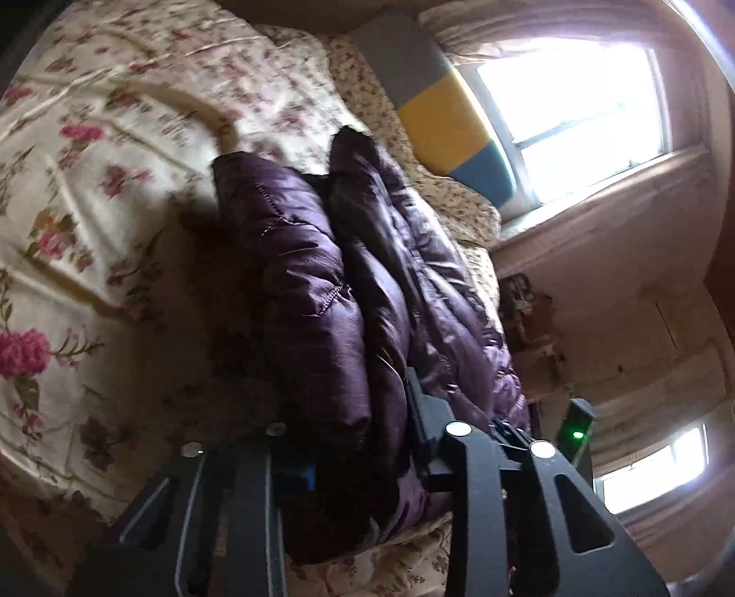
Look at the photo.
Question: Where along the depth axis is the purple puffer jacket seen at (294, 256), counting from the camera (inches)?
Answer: 3.9

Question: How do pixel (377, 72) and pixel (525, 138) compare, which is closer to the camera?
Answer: pixel (377, 72)

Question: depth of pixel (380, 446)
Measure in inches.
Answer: 3.5

